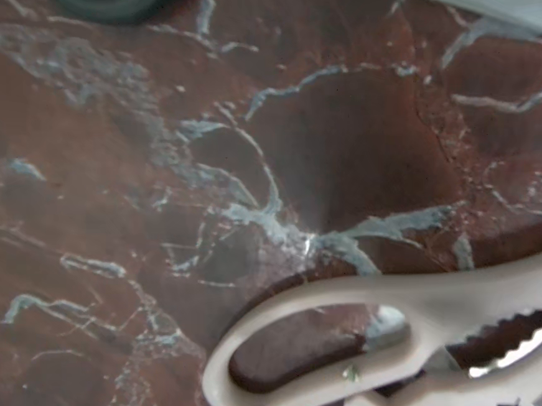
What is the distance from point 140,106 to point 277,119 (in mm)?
34

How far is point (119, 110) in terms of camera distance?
0.375 feet

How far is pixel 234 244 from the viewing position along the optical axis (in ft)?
0.384

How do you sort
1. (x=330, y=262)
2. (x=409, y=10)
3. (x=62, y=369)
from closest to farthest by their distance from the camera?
(x=409, y=10) → (x=330, y=262) → (x=62, y=369)

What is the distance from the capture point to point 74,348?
0.150 m

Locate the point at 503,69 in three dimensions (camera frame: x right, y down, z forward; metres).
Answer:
(0.049, -0.027, 0.078)

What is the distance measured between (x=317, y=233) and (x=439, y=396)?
0.051 m

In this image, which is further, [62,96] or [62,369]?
[62,369]

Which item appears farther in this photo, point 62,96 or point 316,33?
point 62,96

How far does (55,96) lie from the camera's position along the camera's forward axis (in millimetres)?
119

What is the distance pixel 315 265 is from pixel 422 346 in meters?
0.034

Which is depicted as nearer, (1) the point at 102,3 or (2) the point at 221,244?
(1) the point at 102,3

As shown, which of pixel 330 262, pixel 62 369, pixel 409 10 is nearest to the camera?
pixel 409 10

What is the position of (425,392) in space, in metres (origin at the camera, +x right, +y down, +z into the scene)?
(0.041, 0.047, 0.105)

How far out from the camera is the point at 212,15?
0.097 m

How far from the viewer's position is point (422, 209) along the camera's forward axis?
96 millimetres

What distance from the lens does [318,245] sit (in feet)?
0.357

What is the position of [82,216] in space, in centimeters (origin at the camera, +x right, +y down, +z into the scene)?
(-4.8, 0.3, 13.0)

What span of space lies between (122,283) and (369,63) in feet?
0.299

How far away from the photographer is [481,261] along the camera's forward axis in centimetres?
9.5

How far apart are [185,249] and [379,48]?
7.2 centimetres

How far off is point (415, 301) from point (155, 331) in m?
0.078

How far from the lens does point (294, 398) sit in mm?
125
